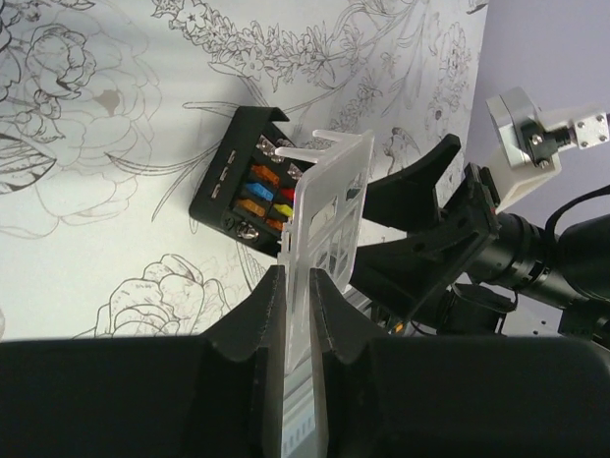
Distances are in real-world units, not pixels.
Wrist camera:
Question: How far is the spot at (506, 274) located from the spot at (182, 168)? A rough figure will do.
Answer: 25 cm.

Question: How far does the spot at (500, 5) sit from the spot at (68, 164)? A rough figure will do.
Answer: 76 cm.

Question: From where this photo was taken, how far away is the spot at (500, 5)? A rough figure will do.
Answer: 67 cm.

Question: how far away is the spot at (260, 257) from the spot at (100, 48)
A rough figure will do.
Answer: 19 cm.

